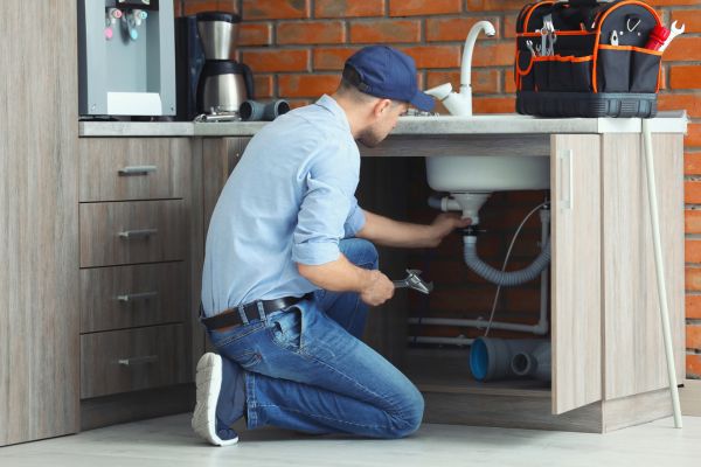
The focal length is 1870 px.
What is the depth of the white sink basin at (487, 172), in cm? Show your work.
Endpoints: (426, 174), (549, 174)
Physical size ≈ 29.1 cm
Size in the image = 549 − 426 = 123 px
Distance from the camera = focal length × physical size / size in the image = 1870 × 29.1 / 123 = 442.4 cm
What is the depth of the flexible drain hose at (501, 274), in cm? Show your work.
Endpoints: (463, 254), (549, 262)
Physical size ≈ 22.5 cm
Size in the image = √((549 − 463)² + (262 − 254)²) = 86 px
Distance from the camera = focal length × physical size / size in the image = 1870 × 22.5 / 86 = 489.2 cm
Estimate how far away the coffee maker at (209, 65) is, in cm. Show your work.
Endpoints: (216, 10), (216, 114)
Physical size ≈ 28.4 cm
Size in the image = 114 − 10 = 104 px
Distance from the camera = focal length × physical size / size in the image = 1870 × 28.4 / 104 = 510.7 cm
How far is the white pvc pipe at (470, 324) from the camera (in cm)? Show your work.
Endpoints: (408, 323), (547, 328)
Physical size ≈ 38.6 cm
Size in the image = √((547 − 408)² + (328 − 323)²) = 139 px
Distance from the camera = focal length × physical size / size in the image = 1870 × 38.6 / 139 = 519.3 cm
